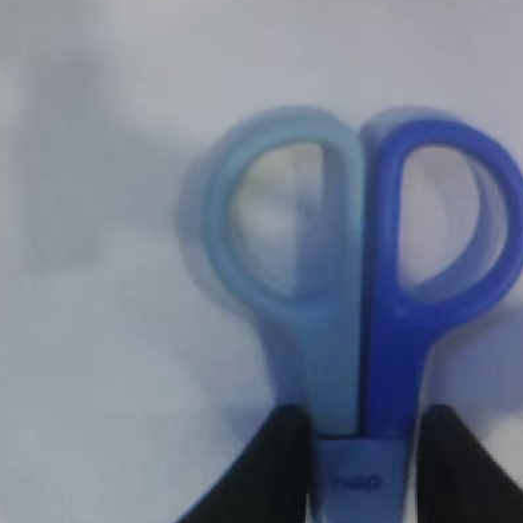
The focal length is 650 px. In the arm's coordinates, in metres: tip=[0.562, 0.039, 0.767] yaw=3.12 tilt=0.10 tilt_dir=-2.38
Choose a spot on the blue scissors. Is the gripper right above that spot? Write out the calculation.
Blue scissors: pixel (366, 335)
Going straight down, the gripper lands at: (362, 452)
Offset right in the image ≈ -0.001 m
Offset up in the image ≈ 0.024 m
Image right, in the arm's axes = (cos(yaw), sin(yaw)) = (cos(3.12), sin(3.12)) = (-1.000, 0.022)
Image up, in the arm's axes = (-sin(yaw), cos(yaw)) = (-0.022, -1.000)
Move = offset right · image right + offset up · image up = -0.001 · (-1.000, 0.022) + 0.024 · (-0.022, -1.000) = (0.000, -0.024) m
Goal = tip + move = (0.562, 0.039) + (0.000, -0.024) = (0.562, 0.015) m
Distance to move = √(0.000² + (-0.024)²) = 0.024 m
Lined up (within 0.02 m)? 0.024 ≥ 0.02, so no
